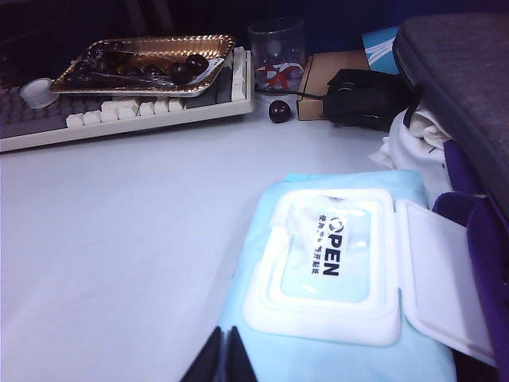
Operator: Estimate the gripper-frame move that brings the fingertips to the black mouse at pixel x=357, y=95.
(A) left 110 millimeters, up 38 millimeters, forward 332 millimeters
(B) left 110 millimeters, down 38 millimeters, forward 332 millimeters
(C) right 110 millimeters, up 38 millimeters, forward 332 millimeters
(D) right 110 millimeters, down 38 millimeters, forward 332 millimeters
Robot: D
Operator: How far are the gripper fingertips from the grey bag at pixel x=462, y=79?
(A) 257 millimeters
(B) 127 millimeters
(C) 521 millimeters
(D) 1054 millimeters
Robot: A
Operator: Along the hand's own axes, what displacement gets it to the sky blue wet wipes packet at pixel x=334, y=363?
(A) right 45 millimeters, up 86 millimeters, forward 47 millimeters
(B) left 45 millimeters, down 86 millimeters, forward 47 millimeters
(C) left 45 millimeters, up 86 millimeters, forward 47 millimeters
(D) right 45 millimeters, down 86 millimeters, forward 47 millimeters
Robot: D
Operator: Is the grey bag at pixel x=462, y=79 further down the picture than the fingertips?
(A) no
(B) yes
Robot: A
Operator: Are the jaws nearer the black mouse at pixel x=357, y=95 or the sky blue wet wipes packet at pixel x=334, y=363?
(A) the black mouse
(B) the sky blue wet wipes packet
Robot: B
